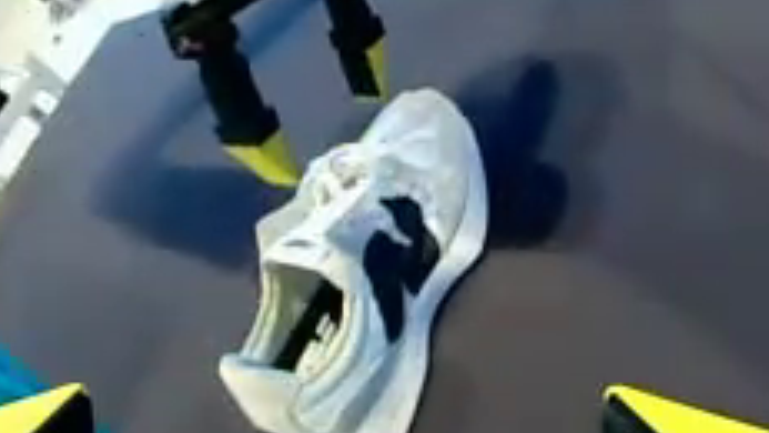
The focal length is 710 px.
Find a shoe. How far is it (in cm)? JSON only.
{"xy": [381, 224], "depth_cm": 45.3}
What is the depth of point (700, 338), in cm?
35.3
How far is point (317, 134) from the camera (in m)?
0.686
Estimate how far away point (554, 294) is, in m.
0.431
